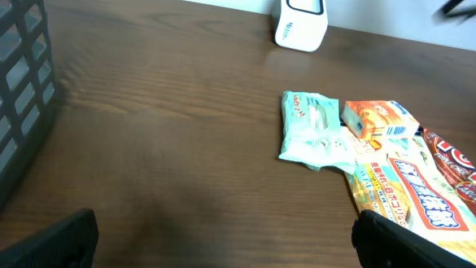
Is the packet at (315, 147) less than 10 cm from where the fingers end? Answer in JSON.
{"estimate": false}
